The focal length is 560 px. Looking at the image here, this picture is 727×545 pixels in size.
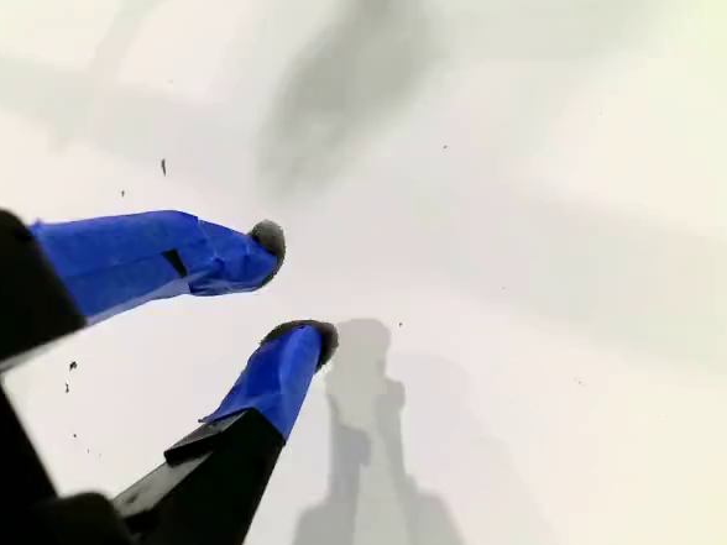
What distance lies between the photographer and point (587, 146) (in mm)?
141

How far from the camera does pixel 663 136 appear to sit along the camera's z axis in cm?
13.3

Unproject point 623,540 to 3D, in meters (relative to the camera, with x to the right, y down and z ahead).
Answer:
(0.051, 0.053, 0.110)

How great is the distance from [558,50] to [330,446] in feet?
0.406

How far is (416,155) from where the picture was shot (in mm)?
166

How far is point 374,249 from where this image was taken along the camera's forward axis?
6.37 inches

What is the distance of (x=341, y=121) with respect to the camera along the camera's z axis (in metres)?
0.185

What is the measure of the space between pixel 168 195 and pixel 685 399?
18.1 cm

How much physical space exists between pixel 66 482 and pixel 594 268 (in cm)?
17.9

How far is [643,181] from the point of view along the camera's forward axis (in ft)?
0.433

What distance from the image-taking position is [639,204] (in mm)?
131

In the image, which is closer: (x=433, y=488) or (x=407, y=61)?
(x=433, y=488)

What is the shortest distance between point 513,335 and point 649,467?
39mm

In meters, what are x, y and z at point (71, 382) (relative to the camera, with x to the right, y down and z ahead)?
(-0.107, 0.040, 0.203)

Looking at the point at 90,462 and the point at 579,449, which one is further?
the point at 90,462

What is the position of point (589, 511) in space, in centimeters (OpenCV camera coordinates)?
(4.6, 4.9, 11.5)

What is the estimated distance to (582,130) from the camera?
144 mm

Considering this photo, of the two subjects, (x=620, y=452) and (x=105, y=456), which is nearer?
(x=620, y=452)

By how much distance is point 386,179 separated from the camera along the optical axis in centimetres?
16.8

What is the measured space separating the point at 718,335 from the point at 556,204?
4.6 cm
